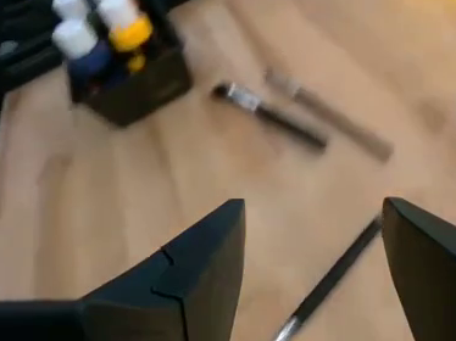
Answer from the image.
How much approach distance remains between the fingertips and the black holder located at (x=128, y=89), in millimetres? Leave out the unit.
251

How far is the black holder located at (x=128, y=89) displaced sideways from the gripper fingers, in millimetres? Leave out the unit. Positive means right.
-149

